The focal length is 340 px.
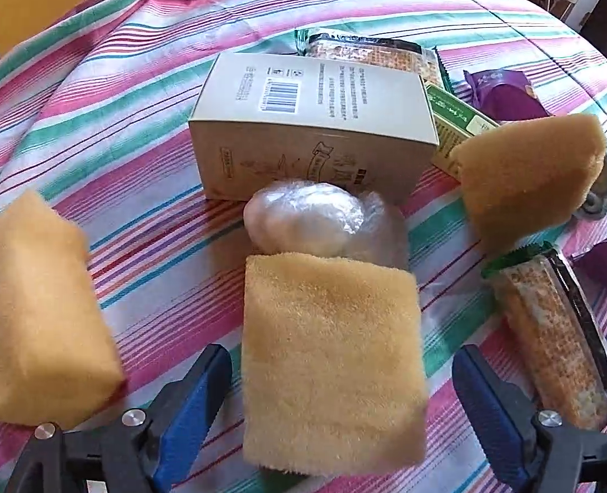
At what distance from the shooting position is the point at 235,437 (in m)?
0.110

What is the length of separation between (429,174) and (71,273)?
0.179m

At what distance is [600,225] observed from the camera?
0.560ft

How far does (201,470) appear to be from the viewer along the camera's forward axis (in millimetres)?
102

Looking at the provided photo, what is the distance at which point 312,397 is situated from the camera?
87mm

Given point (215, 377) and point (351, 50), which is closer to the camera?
point (215, 377)

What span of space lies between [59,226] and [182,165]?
0.071 meters

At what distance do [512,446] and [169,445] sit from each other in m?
0.082

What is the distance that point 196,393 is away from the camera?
8.8 cm

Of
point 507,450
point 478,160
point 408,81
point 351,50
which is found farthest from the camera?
point 351,50

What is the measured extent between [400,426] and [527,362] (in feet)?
0.265

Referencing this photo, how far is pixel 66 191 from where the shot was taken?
0.499ft

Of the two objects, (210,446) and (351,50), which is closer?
(210,446)

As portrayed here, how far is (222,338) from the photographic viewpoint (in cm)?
12.8

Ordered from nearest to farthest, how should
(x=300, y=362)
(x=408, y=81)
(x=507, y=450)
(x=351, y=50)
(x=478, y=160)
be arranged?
(x=507, y=450)
(x=300, y=362)
(x=478, y=160)
(x=408, y=81)
(x=351, y=50)

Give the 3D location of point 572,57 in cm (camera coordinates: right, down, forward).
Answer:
(36.1, -27.0, 30.7)

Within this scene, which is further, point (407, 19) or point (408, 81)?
point (407, 19)

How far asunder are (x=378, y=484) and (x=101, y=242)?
0.157 m

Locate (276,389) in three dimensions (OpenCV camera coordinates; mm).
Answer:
(-8, 39, 88)

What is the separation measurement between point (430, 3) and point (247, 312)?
39.0cm

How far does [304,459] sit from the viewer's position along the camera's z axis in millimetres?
81

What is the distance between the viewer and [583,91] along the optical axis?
26.2 centimetres

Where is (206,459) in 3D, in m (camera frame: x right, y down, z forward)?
(-0.038, 0.078, 0.105)
